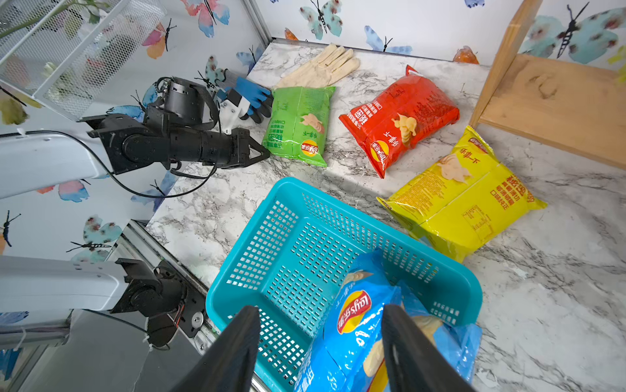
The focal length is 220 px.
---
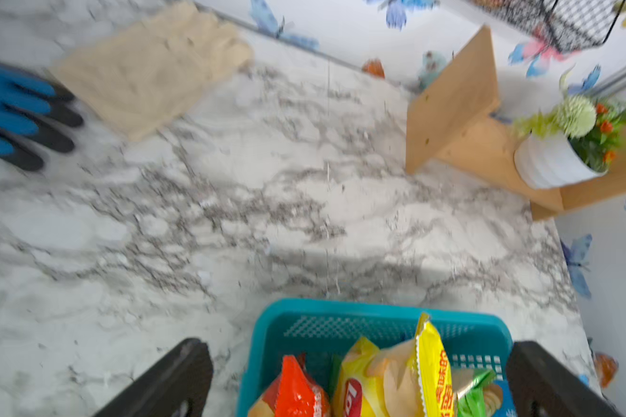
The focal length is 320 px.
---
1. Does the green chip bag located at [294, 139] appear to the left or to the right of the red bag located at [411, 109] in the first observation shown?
left
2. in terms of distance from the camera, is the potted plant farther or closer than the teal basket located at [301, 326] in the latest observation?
farther
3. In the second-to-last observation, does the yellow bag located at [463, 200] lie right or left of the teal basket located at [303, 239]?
right
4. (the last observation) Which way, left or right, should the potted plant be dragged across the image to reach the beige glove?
left
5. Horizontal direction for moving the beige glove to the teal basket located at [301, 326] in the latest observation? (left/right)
right
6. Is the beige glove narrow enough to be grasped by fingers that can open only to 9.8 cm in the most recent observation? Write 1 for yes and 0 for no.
0
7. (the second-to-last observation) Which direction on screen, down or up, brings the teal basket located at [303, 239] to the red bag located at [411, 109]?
up
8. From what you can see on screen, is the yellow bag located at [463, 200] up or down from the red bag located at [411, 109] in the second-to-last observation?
down
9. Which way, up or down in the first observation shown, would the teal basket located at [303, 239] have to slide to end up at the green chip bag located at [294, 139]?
up
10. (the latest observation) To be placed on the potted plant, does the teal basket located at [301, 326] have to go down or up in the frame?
up
